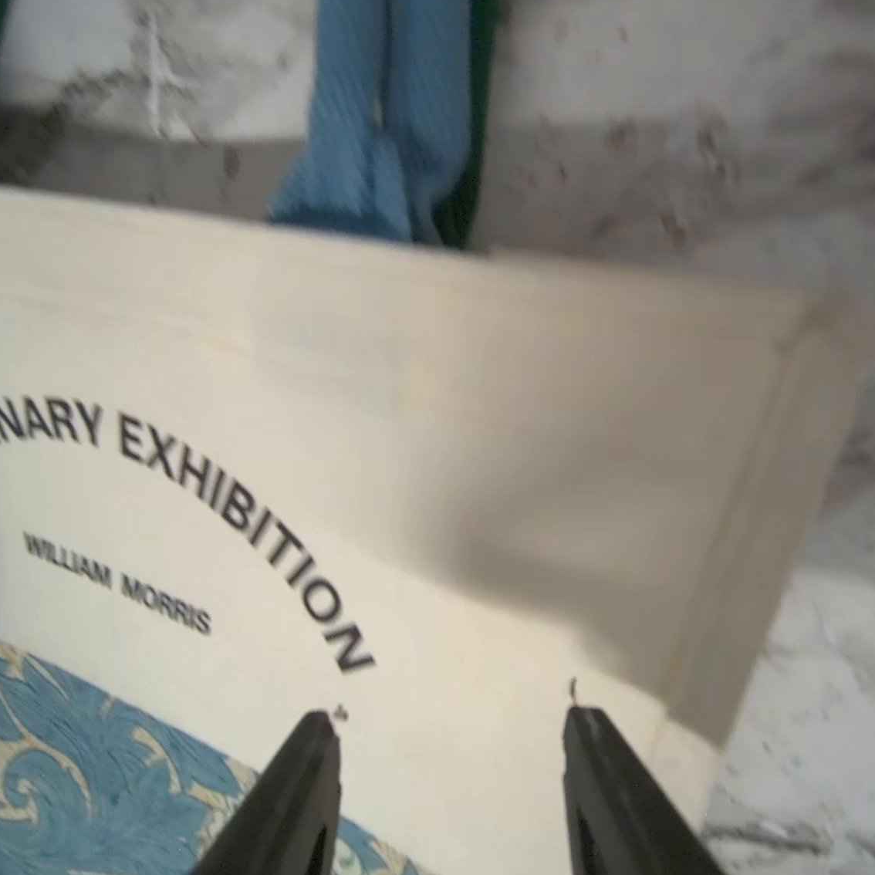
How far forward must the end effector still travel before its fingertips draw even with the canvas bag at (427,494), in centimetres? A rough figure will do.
3 cm.

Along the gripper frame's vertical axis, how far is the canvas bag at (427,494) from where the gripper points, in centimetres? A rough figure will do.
3 cm up.

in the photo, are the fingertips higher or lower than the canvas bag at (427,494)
Lower.

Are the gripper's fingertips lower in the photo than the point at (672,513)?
Yes.

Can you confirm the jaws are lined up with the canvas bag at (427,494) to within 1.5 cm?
No.

